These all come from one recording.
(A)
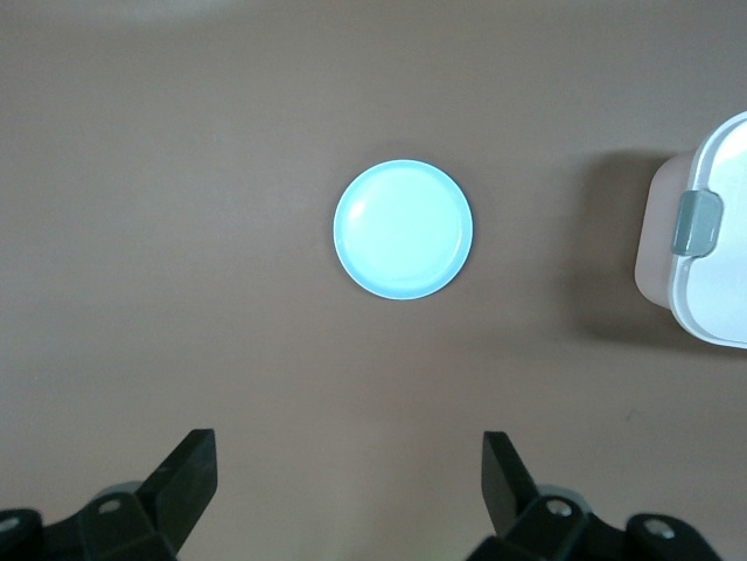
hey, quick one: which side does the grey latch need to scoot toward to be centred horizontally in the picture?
left

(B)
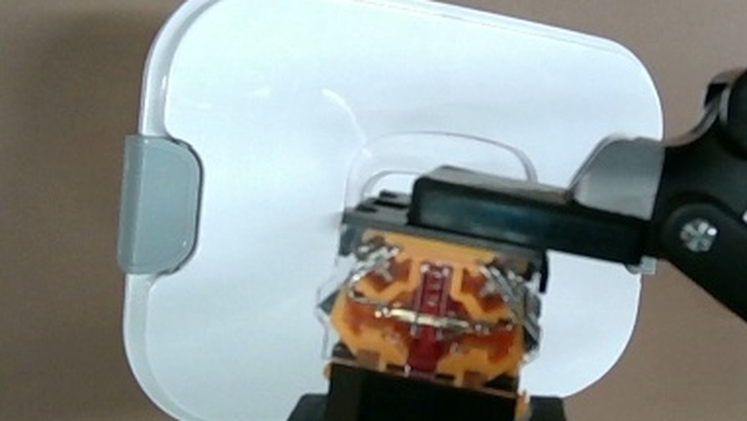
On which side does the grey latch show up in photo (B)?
left

